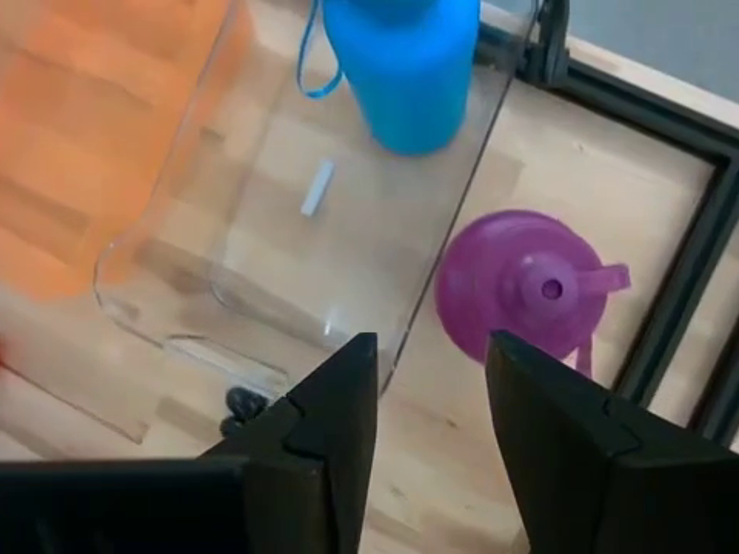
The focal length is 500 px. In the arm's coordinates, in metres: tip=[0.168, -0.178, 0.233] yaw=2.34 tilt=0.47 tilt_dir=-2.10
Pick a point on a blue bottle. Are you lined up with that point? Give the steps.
Blue bottle: pixel (402, 40)
Where the gripper would land: (457, 331)
Offset right in the image ~ -0.020 m
Offset up in the image ~ 0.128 m
Image right, in the arm's axes = (cos(yaw), sin(yaw)) = (cos(2.34), sin(2.34)) = (-0.696, 0.718)
Image up, in the arm's axes = (-sin(yaw), cos(yaw)) = (-0.718, -0.696)
Move = offset right * image right + offset up * image up = -0.020 * (-0.696, 0.718) + 0.128 * (-0.718, -0.696) = (-0.078, -0.103) m
Target = tip + move = (0.168, -0.178) + (-0.078, -0.103) = (0.090, -0.281) m
Length of the move = sqrt((-0.078)**2 + (-0.103)**2) = 0.129 m
Lined up (within 0.02 m)? 0.129 >= 0.02, so no
